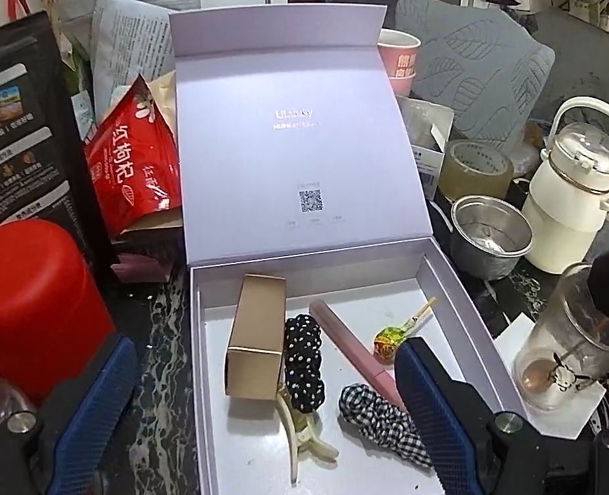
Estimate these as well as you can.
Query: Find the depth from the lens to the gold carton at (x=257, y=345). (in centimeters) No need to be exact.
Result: 26 cm.
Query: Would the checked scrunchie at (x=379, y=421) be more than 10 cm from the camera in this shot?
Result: Yes.
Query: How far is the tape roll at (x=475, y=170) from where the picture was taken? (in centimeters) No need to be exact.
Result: 47 cm.
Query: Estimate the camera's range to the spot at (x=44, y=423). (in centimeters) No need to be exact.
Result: 7 cm.
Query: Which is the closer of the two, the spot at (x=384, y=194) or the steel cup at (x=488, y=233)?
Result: The spot at (x=384, y=194).
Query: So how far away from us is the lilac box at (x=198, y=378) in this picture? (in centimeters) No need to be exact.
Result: 27 cm.
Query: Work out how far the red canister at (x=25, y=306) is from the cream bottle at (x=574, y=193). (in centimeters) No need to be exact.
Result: 46 cm.
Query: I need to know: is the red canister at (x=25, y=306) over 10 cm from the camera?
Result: Yes.
